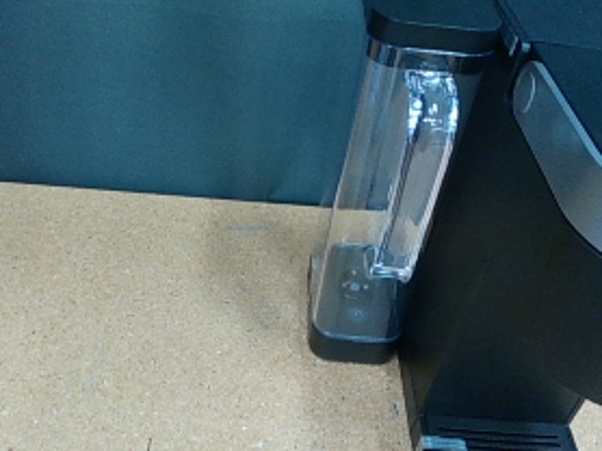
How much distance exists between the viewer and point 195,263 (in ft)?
2.081

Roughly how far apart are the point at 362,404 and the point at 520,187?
0.254 m

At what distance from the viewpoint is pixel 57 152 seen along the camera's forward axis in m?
0.681

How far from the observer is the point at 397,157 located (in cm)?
42.0

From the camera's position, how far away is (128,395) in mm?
517

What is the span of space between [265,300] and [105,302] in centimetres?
14.1

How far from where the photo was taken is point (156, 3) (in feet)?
1.960

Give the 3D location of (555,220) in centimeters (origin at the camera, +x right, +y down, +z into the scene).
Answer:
(12.0, -0.3, 31.4)

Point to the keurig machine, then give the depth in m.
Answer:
[542,222], 0.328 m

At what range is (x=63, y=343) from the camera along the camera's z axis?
546mm

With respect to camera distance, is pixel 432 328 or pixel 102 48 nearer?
pixel 432 328

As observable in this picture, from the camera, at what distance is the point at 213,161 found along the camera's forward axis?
0.699 meters

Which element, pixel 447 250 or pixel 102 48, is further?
pixel 102 48

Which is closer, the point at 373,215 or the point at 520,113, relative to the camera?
the point at 520,113

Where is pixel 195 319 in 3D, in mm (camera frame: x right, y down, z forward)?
(-92, 82, 582)

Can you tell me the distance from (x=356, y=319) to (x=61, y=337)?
0.243 metres

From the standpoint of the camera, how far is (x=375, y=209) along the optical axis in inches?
17.78

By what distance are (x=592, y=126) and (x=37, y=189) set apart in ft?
1.824
